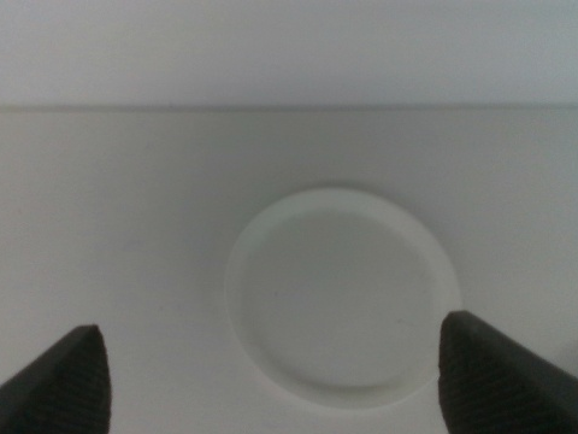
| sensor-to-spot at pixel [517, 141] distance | 53 cm. |
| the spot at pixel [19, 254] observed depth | 44 cm. |
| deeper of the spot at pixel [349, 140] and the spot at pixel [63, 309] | The spot at pixel [349, 140]. |
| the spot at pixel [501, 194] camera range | 50 cm. |
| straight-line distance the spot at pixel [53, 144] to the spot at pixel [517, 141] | 44 cm. |
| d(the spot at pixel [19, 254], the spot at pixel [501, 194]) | 42 cm. |
